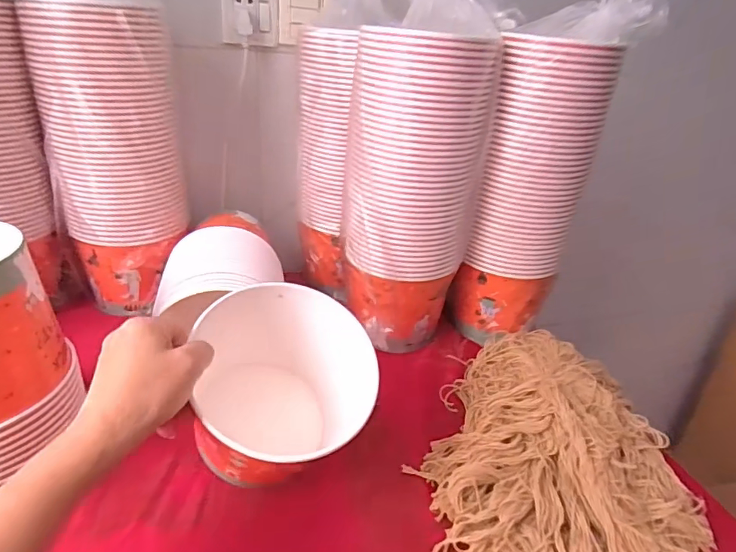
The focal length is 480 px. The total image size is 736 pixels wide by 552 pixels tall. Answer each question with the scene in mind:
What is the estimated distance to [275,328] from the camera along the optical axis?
46.1 cm

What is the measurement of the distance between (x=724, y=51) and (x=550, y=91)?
4.641 ft

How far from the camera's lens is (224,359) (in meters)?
0.46

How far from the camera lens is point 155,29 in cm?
59.7

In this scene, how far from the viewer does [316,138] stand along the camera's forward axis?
72.0cm

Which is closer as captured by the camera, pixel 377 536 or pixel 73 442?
pixel 73 442

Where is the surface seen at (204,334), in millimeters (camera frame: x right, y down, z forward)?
(-152, 55, 442)

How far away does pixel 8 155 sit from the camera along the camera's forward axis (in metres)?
0.61

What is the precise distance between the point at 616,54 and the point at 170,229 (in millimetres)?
632

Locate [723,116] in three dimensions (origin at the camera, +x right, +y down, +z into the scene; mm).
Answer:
(1073, -482, 1436)

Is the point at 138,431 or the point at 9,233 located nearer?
the point at 138,431

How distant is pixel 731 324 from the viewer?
4.647 ft

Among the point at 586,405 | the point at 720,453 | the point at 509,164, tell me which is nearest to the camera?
the point at 586,405

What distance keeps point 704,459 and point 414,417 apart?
128.4 centimetres

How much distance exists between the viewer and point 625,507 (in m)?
0.45

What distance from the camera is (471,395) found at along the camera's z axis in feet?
1.98

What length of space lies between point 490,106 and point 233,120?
0.43m

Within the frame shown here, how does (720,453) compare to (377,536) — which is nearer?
(377,536)

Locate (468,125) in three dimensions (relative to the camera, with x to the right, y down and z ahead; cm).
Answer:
(12.0, -17.9, 56.7)

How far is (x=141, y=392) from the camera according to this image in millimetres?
314

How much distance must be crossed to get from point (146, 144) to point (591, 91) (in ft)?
1.88

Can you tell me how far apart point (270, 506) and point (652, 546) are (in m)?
0.36

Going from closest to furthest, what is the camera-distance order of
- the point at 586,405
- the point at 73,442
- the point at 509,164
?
the point at 73,442 → the point at 586,405 → the point at 509,164
